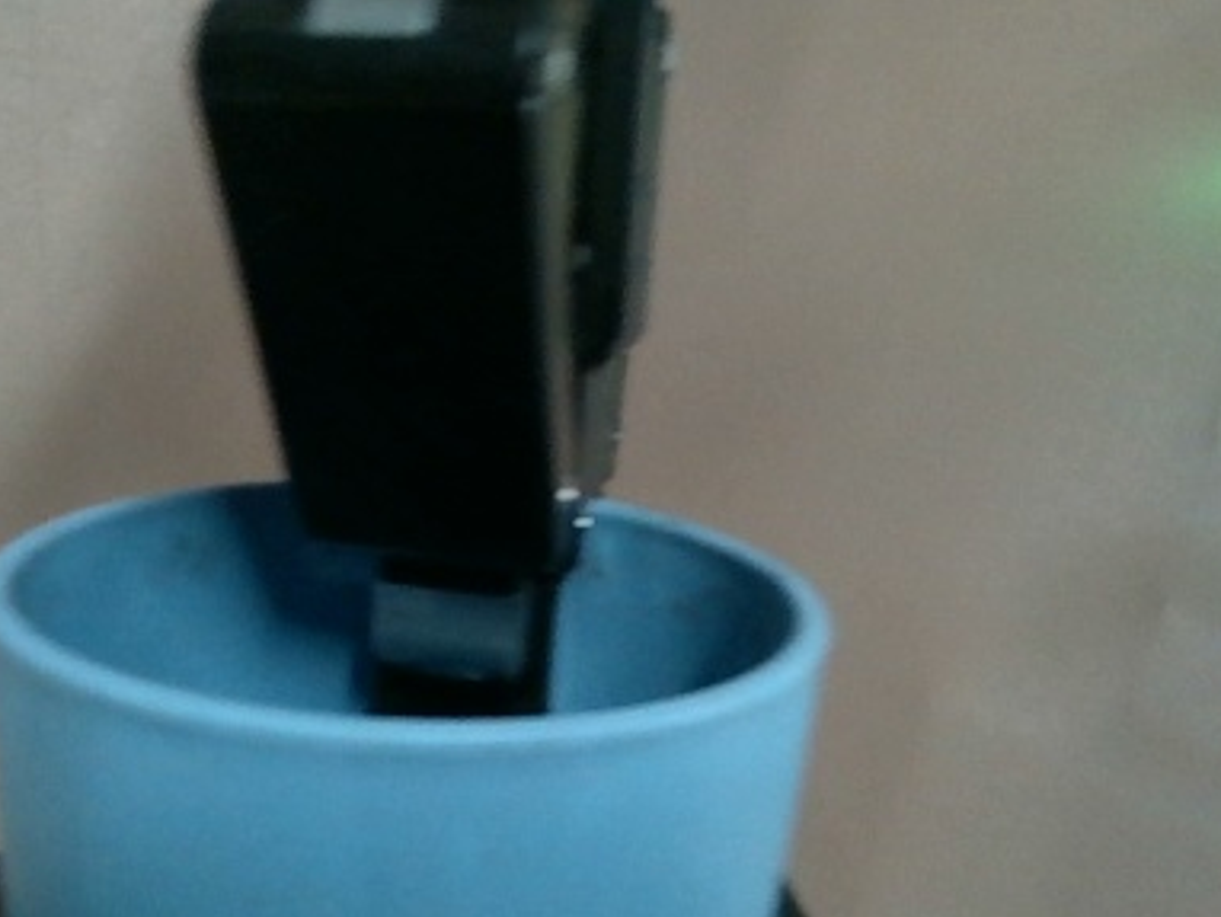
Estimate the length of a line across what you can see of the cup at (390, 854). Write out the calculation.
True size: about 7.1 cm
Edges: (4, 854), (784, 854)
Size in the image = 784 - 4 = 780 px
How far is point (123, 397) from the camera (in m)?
0.465
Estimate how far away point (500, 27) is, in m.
0.104
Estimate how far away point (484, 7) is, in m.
0.105
